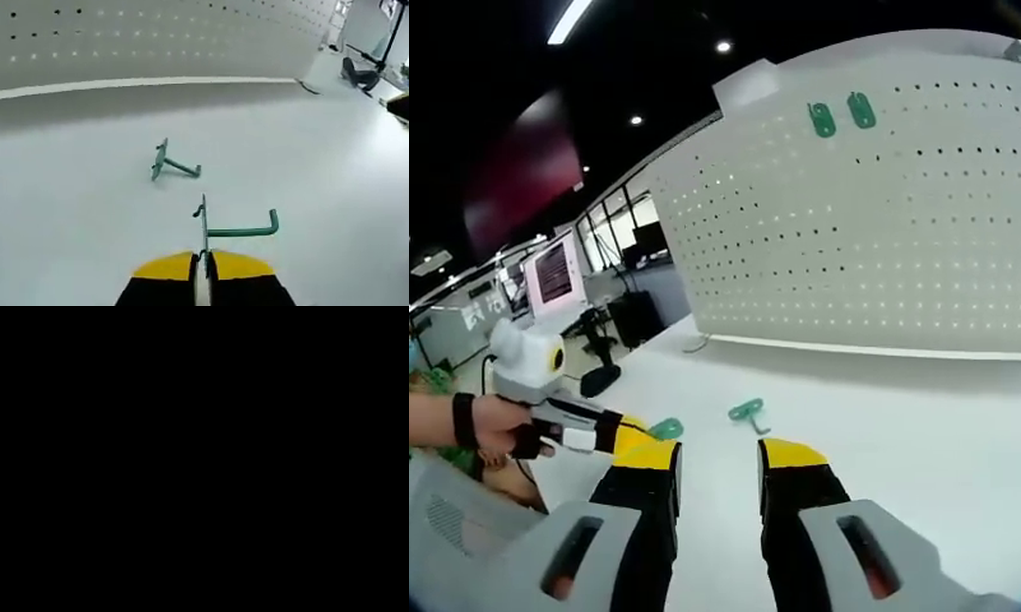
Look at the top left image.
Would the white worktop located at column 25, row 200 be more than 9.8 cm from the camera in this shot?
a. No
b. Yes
b
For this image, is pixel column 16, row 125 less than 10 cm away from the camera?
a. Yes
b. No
b
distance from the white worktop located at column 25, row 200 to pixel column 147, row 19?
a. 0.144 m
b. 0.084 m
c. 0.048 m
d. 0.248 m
d
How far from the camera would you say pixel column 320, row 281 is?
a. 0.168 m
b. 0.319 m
a
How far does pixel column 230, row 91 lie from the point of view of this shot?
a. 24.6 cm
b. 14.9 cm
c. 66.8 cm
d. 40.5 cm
d
